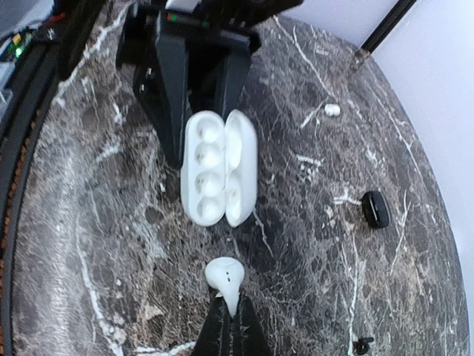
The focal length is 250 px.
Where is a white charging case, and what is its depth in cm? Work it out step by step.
Pixel: (219, 168)
Edge pixels: (219, 116), (219, 219)
Apparent size = 219 − 116 = 103 px
True size ≈ 6.2 cm
Depth = focal length × true size ÷ apparent size = 250 × 6.2 ÷ 103 = 15.0 cm
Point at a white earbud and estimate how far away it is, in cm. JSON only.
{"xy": [224, 272], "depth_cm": 9.2}
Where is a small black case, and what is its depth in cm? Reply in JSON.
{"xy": [375, 209], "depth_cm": 29.1}
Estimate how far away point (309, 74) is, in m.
0.416
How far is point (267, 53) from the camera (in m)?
0.402
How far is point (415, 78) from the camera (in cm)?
51.0
